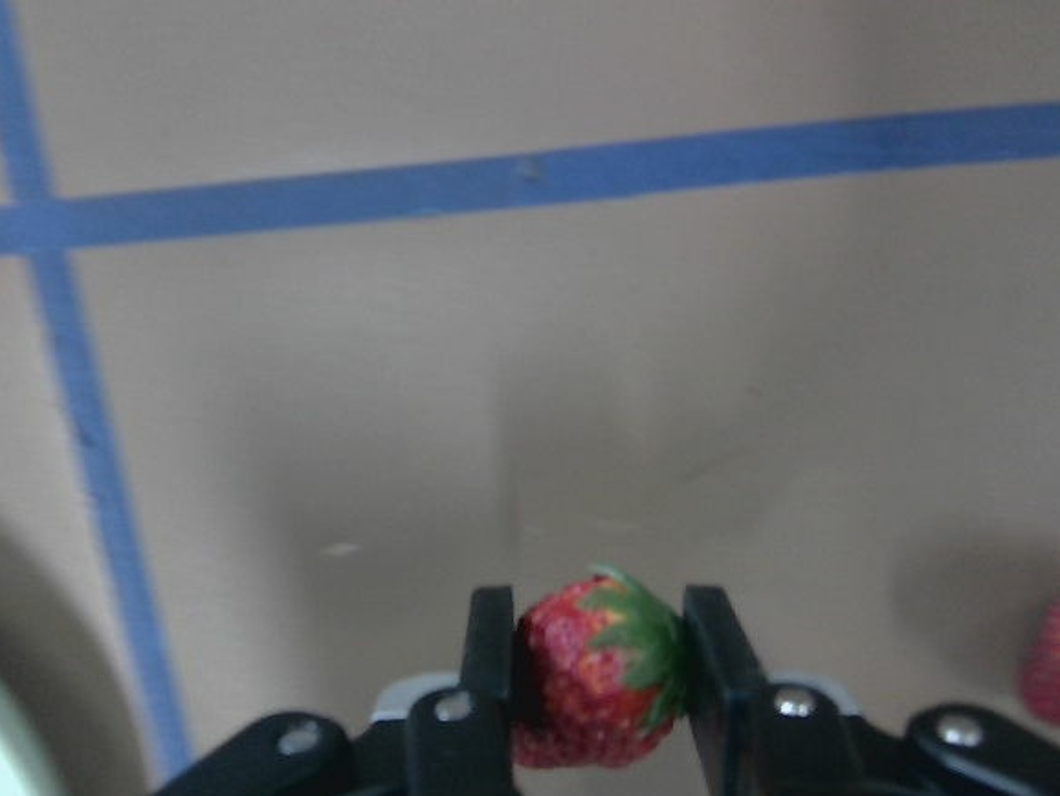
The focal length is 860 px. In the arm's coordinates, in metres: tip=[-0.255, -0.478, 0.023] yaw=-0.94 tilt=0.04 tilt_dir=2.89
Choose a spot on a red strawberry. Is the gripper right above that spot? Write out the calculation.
Red strawberry: at (593, 670)
Spot straight below the gripper: (600, 644)
Offset right in the picture ≈ -0.002 m
Offset up in the picture ≈ 0.006 m (measured in the arm's xy plane; from this camera angle, the point appears below the landing spot)
Picture right, in the arm's axes = (cos(yaw), sin(yaw)) = (cos(-0.94), sin(-0.94)) = (0.590, -0.808)
Picture up, in the arm's axes = (-sin(yaw), cos(yaw)) = (0.808, 0.590)
Move = offset right × picture right + offset up × picture up = -0.002 × (0.590, -0.808) + 0.006 × (0.808, 0.590) = (0.004, 0.005) m
Target = tip + move = (-0.255, -0.478) + (0.004, 0.005) = (-0.251, -0.473) m
Distance to move = √(0.004² + 0.005²) = 0.006 m
Lined up (within 0.02 m)? 0.006 < 0.02, so yes
